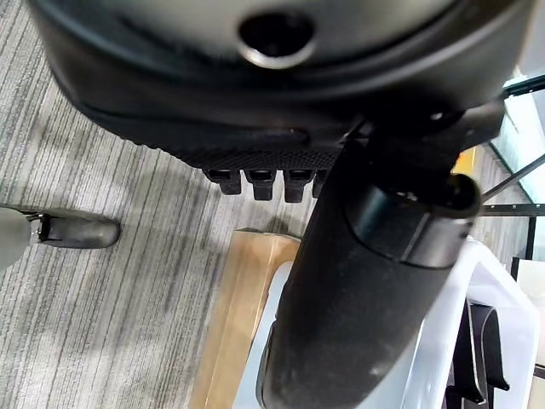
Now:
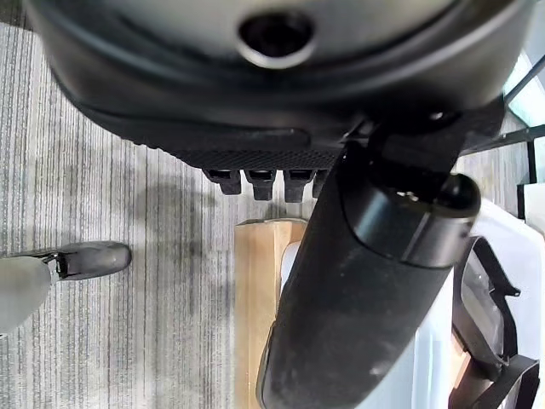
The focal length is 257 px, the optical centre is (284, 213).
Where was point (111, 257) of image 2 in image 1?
[98, 232]
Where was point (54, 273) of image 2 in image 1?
[34, 233]
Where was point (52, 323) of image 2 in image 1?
[16, 285]
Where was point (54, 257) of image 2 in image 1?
[39, 217]
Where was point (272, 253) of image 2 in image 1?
[265, 267]
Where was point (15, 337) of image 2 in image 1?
out of view
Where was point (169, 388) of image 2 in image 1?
[120, 385]
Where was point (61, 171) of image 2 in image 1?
[72, 133]
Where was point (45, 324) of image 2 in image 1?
[8, 284]
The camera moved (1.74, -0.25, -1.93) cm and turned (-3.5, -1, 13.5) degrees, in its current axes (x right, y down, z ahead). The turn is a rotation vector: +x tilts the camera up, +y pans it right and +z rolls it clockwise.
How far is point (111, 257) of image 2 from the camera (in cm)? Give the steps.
Match in image 1: (98, 232)
Lens distortion: small
Without the rotation = (98, 232) rotated by (3.5, 1, -13.5) degrees = (114, 258)
Parallax in x = 114 - 111 = 3 px, too small to triangulate
Depth by eye ≈ 49.7 cm
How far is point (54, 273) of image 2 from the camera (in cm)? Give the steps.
Match in image 1: (34, 233)
Lens distortion: small
Without the rotation = (34, 233) rotated by (3.5, 1, -13.5) degrees = (54, 273)
Parallax in x = 54 - 54 = 0 px, too small to triangulate
Depth by eye ≈ 45.1 cm
